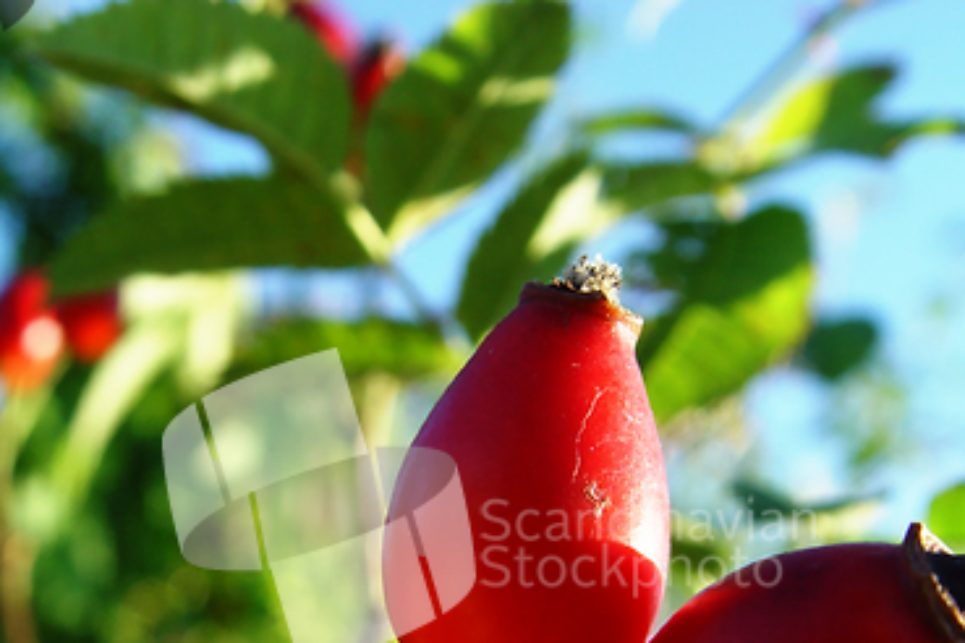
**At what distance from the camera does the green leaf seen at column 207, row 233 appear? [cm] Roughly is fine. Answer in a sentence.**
The green leaf seen at column 207, row 233 lies at roughly 12 cm from the camera.

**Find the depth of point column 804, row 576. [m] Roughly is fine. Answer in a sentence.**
Measured from the camera, point column 804, row 576 is 0.07 m away.

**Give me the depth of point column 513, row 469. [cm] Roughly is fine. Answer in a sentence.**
From the lens, point column 513, row 469 is about 7 cm away.

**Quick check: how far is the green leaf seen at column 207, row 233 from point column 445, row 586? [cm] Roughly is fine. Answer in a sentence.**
The vector from the green leaf seen at column 207, row 233 to point column 445, row 586 has a length of 5 cm.

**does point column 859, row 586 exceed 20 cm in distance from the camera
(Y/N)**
N

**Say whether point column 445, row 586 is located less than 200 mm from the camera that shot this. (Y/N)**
Y

